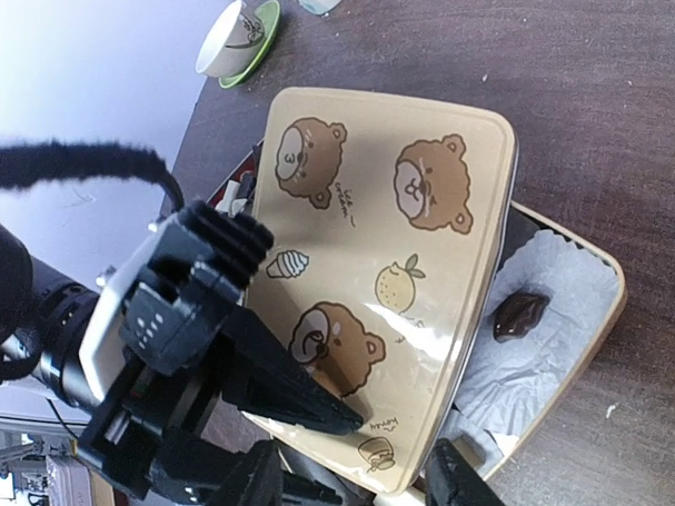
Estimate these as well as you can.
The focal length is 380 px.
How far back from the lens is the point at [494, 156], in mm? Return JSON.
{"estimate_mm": 131}
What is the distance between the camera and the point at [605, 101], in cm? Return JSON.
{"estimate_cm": 16}
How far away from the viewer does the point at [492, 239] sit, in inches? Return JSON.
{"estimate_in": 5}
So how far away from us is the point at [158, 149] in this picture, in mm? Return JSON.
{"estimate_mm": 675}
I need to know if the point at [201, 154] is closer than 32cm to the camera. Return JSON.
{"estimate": false}
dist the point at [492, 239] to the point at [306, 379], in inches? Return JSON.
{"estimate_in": 4}
